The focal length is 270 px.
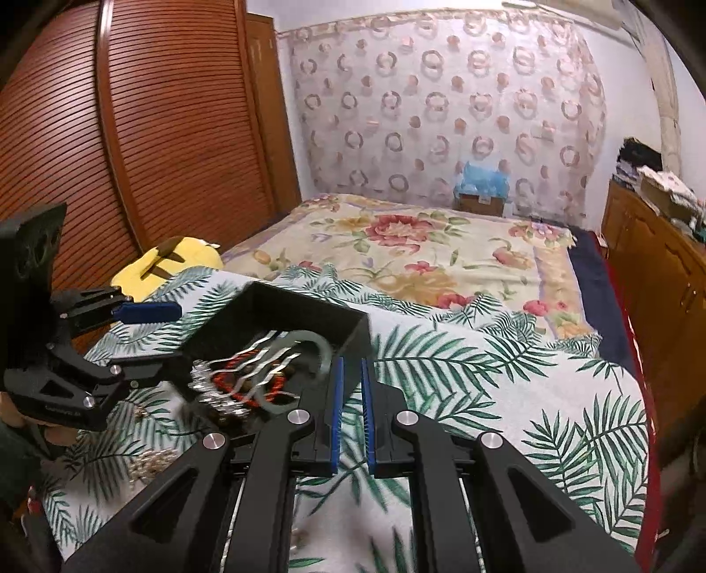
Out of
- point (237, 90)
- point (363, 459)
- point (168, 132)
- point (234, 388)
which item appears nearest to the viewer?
point (363, 459)

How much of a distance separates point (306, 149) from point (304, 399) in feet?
7.758

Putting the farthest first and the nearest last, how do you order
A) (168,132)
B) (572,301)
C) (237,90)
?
(237,90) → (168,132) → (572,301)

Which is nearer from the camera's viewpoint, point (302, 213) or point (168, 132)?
point (168, 132)

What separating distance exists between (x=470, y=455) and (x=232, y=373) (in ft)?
0.674

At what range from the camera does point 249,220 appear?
1.195m

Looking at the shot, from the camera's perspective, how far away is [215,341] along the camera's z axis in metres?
0.226

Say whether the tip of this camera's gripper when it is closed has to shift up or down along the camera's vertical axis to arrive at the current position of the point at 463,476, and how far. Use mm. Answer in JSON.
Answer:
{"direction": "down", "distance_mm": 17}

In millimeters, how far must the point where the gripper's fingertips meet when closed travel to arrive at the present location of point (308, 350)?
113

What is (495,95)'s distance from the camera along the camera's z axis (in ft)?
4.002

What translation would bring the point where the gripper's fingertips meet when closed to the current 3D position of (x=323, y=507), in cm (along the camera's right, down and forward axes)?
(-2.0, 10.1, 0.8)

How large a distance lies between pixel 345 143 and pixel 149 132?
155.4cm

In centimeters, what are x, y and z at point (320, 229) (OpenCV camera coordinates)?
(-13.5, -29.1, 113.5)

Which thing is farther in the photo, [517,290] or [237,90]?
[237,90]

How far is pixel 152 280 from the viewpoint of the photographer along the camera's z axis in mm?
583

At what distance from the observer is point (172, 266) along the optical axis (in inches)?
24.73

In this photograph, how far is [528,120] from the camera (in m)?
1.206

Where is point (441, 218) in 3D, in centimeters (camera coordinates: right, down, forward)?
(39.6, -34.7, 112.2)

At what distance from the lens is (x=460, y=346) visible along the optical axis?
0.226m

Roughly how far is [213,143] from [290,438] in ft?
3.953

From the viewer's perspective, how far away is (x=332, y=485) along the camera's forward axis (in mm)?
150

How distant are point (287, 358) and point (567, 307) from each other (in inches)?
30.89

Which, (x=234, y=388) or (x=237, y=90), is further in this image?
(x=237, y=90)

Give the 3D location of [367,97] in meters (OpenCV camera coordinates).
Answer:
(0.117, -1.451, 1.578)

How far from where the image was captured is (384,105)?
157.6 cm

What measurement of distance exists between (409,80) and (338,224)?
126.9 centimetres

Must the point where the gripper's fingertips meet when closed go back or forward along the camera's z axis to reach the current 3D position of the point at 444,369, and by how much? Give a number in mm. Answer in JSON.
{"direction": "forward", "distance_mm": 83}
